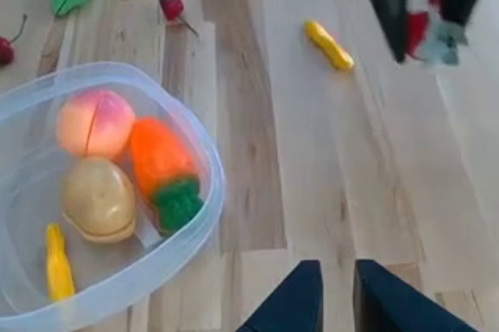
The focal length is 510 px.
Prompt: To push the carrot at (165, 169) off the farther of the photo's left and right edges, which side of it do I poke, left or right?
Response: Left.

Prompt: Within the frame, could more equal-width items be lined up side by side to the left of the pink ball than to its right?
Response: No.

